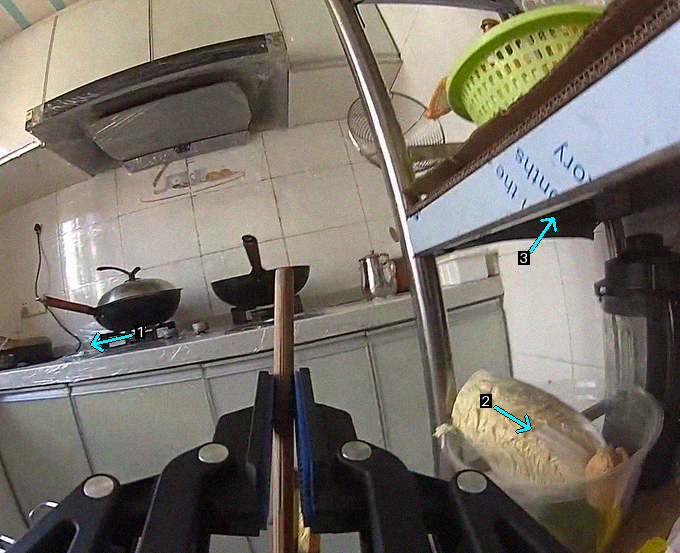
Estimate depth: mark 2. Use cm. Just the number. 31.5
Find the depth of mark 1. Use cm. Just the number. 128.5
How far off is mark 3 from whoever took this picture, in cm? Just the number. 43.5
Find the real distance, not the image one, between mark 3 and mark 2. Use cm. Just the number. 27.1
